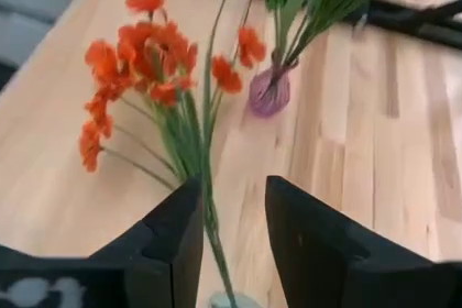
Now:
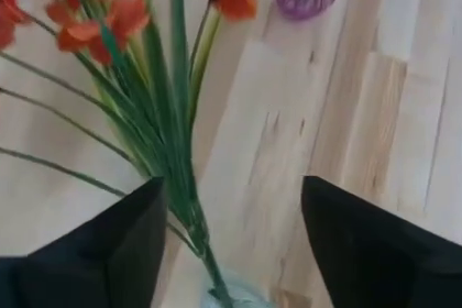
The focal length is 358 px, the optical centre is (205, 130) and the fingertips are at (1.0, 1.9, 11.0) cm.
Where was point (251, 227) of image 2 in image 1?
[242, 266]
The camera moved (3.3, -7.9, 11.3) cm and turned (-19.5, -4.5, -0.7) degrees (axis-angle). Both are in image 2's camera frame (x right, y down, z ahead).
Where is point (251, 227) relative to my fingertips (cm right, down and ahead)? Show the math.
Same point in image 1: (242, 266)
Lens distortion: small
Corrected for the turn = (242, 266) rotated by (19.5, 4.5, 0.7) degrees = (267, 139)
Shift in y = 139 − 227 = -88 px
Pixels from centre = 139 − 130 = 9 px
Depth = (focal length × move down − pixels from centre × move ahead) ÷ shift = (358 × (-7.9) − 9 × 11.3) ÷ (-88) = (-2828.2 − 101.7) ÷ (-88) = -2929.9 ÷ (-88) = 33.3 cm
Right of the camera = (x − centre x) × depth ÷ focal length = (251 − 205) × 33.3 ÷ 358 = 4.3 cm
Down from the camera = (y − centre y) × depth ÷ focal length = (227 − 130) × 33.3 ÷ 358 = 9.0 cm
Offset = (right, down, depth) − fingertips = (4.3, 9.0, 33.3) − (1.0, 1.9, 11.0) = (3.3, 7.1, 22.3) cm
Would the fingertips close on that exact spot? no
